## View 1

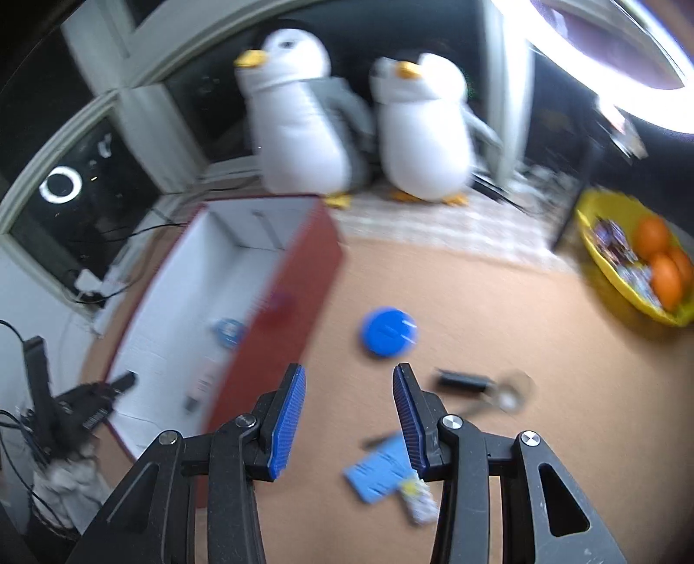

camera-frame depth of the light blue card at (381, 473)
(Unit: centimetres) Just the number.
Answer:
19.3
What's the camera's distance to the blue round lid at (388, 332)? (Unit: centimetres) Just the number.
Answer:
25.7
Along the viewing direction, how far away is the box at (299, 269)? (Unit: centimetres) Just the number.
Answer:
23.2
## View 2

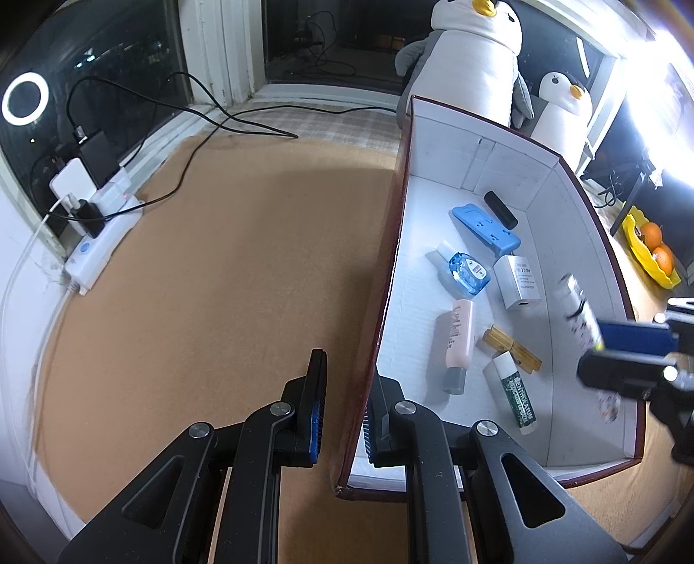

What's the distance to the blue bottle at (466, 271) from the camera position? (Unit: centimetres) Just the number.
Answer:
21.0
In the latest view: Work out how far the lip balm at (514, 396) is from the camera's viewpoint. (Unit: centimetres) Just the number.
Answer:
16.1
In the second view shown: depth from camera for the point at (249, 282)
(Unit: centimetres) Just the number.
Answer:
21.0
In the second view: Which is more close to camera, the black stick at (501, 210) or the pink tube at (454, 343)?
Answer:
pink tube
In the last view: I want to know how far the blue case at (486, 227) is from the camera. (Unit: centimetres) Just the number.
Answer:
24.0
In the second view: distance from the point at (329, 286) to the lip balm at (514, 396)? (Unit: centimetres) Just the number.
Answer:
17.3
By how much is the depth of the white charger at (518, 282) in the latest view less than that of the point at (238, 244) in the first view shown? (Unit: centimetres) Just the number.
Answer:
18.9
